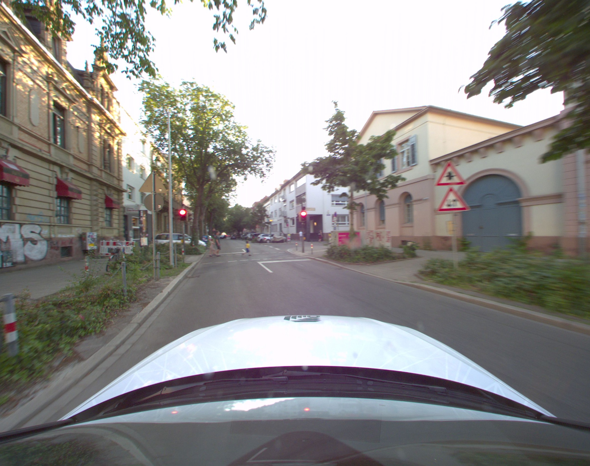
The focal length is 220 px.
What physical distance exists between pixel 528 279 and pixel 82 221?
64.9ft

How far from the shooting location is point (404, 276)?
24.6 feet

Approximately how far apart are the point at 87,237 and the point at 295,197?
92.0 feet

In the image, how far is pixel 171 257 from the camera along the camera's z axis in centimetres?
1090

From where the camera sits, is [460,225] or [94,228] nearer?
[460,225]

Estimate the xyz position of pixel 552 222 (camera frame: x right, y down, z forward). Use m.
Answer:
(10.20, -0.36, 8.88)

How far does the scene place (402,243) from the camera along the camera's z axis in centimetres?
1595

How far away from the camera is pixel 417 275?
7.37 metres

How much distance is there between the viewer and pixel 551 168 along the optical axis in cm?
889

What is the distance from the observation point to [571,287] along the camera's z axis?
3955 mm

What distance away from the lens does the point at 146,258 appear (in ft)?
33.1

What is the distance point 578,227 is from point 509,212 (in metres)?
2.56

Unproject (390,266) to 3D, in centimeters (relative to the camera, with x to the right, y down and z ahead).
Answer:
(393, 147, 945)

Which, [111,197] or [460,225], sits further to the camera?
[111,197]

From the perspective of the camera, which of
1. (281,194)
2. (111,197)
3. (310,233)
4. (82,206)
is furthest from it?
(281,194)

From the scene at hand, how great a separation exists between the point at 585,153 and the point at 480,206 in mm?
7178

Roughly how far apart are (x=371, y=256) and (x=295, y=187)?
28353mm

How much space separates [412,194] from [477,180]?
3607 millimetres

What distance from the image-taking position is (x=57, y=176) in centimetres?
1125

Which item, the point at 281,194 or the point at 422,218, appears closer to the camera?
the point at 422,218

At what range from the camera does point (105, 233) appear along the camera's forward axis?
15786 millimetres

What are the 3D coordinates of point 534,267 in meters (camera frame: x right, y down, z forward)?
(5.16, 0.78, 4.83)

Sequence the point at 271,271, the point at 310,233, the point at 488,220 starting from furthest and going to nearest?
the point at 310,233 > the point at 488,220 > the point at 271,271
